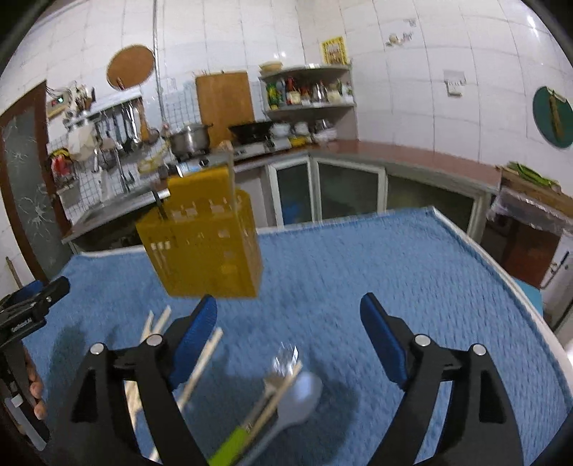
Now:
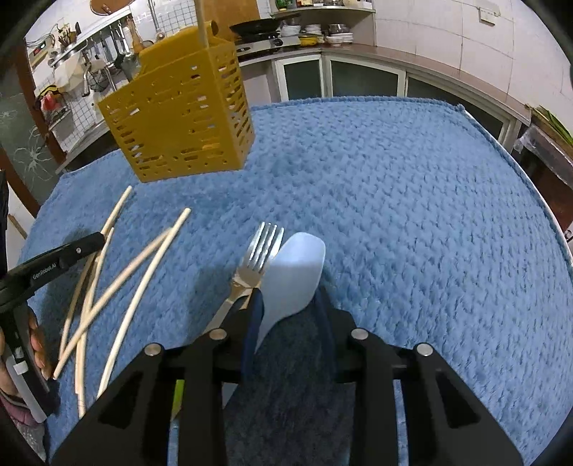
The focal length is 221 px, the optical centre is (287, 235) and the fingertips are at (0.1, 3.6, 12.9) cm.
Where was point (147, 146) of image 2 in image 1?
[179, 273]
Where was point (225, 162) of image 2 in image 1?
[245, 294]
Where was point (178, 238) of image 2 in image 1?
[217, 351]
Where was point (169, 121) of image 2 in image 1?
[201, 261]
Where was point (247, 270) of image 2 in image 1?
[274, 376]
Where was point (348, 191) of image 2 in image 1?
[337, 317]
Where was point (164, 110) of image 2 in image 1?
[197, 253]
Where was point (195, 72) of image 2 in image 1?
[225, 231]
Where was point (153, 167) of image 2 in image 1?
[182, 287]
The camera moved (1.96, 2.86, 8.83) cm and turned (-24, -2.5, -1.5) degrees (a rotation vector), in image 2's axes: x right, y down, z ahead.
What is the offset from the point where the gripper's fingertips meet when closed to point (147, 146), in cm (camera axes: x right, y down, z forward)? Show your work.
Match in image 1: (179, 273)
Lens distortion: too large to triangulate
Depth ≈ 19.7 cm
Right of the camera ≈ -15.7 cm
Down from the camera ≈ -10.0 cm
From the fingertips = (right, down, depth) - fingertips = (-15.7, -10.0, 19.7) - (0.1, 3.6, 12.9) = (-15.8, -13.6, 6.8) cm
Would the fingertips close on that exact spot? no
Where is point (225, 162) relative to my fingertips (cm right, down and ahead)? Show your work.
Match in image 1: (245, 294)
Lens distortion: too large to triangulate
Depth ≈ 21.5 cm
Right of the camera ≈ -6.4 cm
Down from the camera ≈ -7.6 cm
From the fingertips = (right, down, depth) - fingertips = (-6.4, -7.6, 21.5) - (0.1, 3.6, 12.9) = (-6.5, -11.2, 8.6) cm
Would the fingertips close on that exact spot? no
